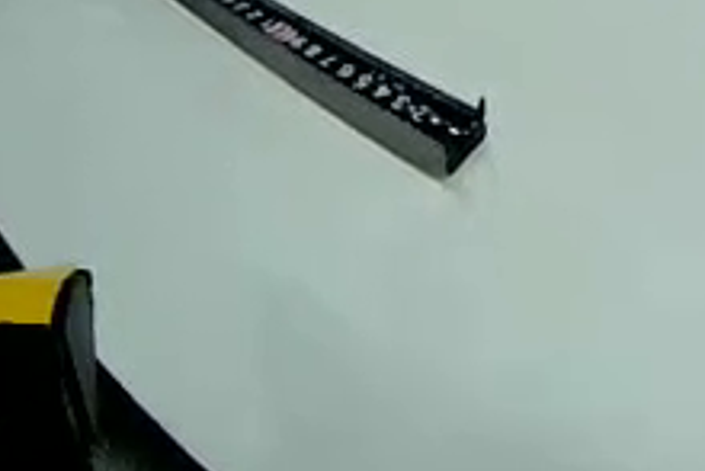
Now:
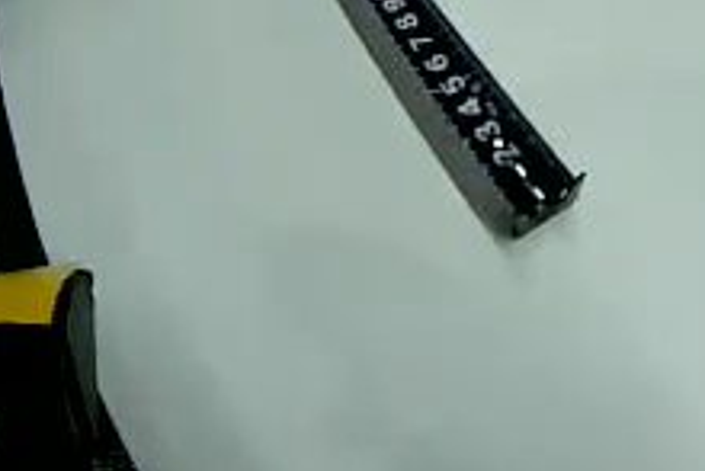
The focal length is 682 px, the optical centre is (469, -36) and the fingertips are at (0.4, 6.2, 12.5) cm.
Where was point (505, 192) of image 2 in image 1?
[434, 138]
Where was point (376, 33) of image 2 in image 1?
[292, 67]
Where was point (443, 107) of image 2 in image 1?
[365, 98]
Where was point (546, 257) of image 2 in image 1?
[477, 184]
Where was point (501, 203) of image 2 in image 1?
[433, 148]
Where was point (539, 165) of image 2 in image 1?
[447, 111]
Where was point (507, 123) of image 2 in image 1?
[414, 92]
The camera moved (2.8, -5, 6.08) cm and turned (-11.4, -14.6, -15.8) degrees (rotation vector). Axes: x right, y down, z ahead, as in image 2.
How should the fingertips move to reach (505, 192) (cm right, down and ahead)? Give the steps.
Same point in image 1: (434, 138)
Lens distortion: small
Without the rotation = (434, 138) rotated by (11.4, 14.6, 15.8) degrees = (579, 9)
Shift in y = 9 − 192 = -183 px
Pixels from centre = 9 − (-36) = 45 px
Depth = (focal length × move down − pixels from centre × move ahead) / shift = (682 × (-5) − 45 × 6.08) / (-183) = (-3410 − 273.6) / (-183) = -3683.6 / (-183) = 20.1 cm
Right of the camera ≈ 1.1 cm
Down from the camera ≈ 7.0 cm
From the fingertips = (right, down, depth) − fingertips = (1.1, 7.0, 20.1) − (0.4, 6.2, 12.5) = (0.7, 0.8, 7.6) cm
If I closed now, would that point be between the fingertips? no
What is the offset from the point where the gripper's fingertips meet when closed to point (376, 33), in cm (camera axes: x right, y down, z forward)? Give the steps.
Same point in image 1: (292, 67)
Lens distortion: small
Without the rotation = (292, 67) rotated by (11.4, 14.6, 15.8) degrees = (466, -96)
Shift in y = -96 − 33 = -129 px
Pixels from centre = -96 − (-36) = -60 px
Depth = (focal length × move down − pixels from centre × move ahead) / shift = (682 × (-5) − (-60) × 6.08) / (-129) = (-3410 − (-364.8)) / (-129) = -3045.2 / (-129) = 23.6 cm
Right of the camera = (x − centre x) × depth / focal length = (376 − 469) × 23.6 / 682 = -3.2 cm
Down from the camera = (y − centre y) × depth / focal length = (33 − (-36)) × 23.6 / 682 = 2.4 cm
From the fingertips = (right, down, depth) − fingertips = (-3.2, 2.4, 23.6) − (0.4, 6.2, 12.5) = (-3.6, -3.8, 11.1) cm
If I closed now, would that point be between the fingertips? no
